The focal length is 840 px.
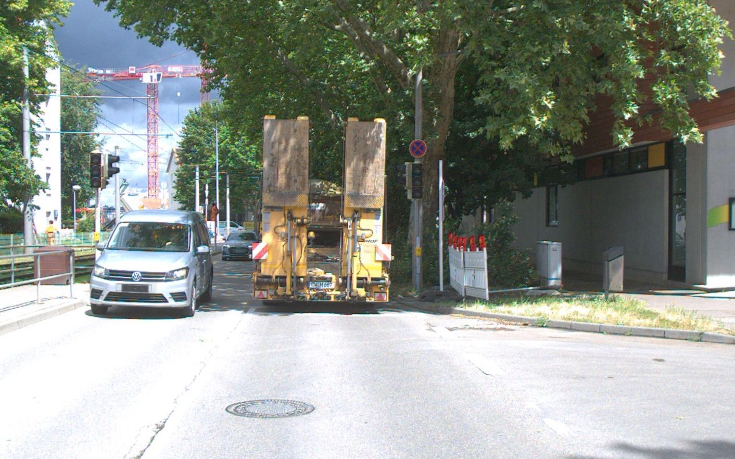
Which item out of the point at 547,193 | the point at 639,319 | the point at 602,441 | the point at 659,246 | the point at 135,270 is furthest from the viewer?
the point at 547,193

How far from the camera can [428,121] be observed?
24054mm

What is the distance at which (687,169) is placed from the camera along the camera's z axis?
21932mm

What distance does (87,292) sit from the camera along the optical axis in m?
18.0

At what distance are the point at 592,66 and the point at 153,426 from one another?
47.9 feet

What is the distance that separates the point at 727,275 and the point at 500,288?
5761 mm

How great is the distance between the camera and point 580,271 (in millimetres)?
28693

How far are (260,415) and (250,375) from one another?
176cm

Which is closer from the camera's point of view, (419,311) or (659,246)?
(419,311)

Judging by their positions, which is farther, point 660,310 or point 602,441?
point 660,310

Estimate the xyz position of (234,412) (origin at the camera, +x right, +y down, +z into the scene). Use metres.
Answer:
(-1.11, 1.46, 6.95)

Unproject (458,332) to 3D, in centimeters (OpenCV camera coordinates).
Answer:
(136, 148, 1269)

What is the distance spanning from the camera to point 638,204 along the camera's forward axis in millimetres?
24753

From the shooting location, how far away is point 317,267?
15.7 m

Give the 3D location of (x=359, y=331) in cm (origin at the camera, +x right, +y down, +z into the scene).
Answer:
(-12, 147, 1269)

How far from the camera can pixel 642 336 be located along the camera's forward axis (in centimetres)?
1239

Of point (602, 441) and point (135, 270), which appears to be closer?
point (602, 441)

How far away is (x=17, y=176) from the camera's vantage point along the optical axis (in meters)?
39.8

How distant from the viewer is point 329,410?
23.2 feet

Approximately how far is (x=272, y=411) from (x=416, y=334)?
5.41 m

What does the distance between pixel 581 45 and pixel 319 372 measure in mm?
11589

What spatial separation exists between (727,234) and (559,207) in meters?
11.7

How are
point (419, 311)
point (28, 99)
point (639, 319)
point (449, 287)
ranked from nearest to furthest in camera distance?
point (639, 319), point (419, 311), point (449, 287), point (28, 99)
